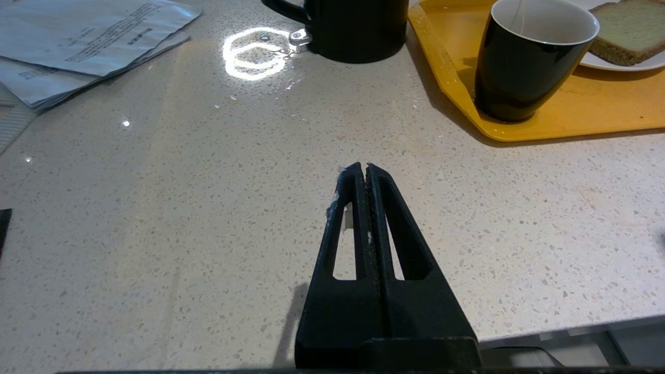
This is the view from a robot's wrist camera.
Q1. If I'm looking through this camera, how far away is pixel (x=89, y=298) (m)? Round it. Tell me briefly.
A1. About 0.25 m.

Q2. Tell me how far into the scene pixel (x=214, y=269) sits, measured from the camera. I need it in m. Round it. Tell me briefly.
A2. Roughly 0.26 m from the viewpoint.

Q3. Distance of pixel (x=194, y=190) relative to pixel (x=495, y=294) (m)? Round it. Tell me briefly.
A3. Looks like 0.27 m.

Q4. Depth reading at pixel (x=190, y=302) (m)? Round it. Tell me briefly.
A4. Roughly 0.25 m from the viewpoint.

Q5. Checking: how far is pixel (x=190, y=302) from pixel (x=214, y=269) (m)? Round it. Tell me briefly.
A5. Straight line: 0.03 m.

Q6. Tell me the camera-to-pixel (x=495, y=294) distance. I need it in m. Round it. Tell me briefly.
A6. I'd say 0.25 m.

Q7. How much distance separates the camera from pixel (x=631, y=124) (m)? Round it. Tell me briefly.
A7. Maybe 0.35 m.

